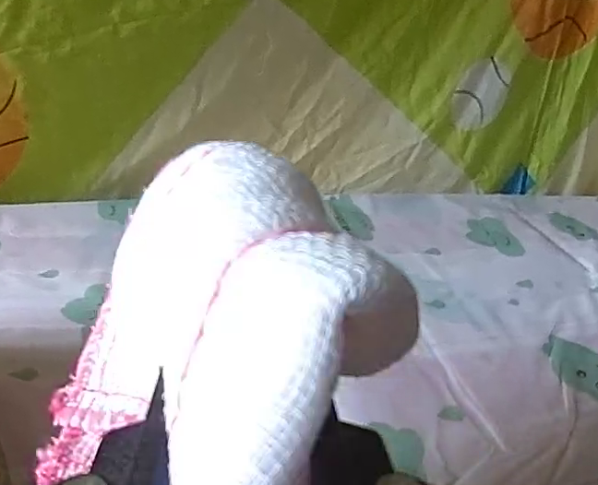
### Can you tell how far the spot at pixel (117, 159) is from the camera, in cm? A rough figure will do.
43

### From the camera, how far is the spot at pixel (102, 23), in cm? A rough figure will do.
36

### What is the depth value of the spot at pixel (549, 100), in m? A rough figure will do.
0.50

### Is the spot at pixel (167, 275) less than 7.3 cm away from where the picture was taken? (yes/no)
No.

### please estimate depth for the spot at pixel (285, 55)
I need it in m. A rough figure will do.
0.43

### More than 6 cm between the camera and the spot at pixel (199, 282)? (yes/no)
Yes.

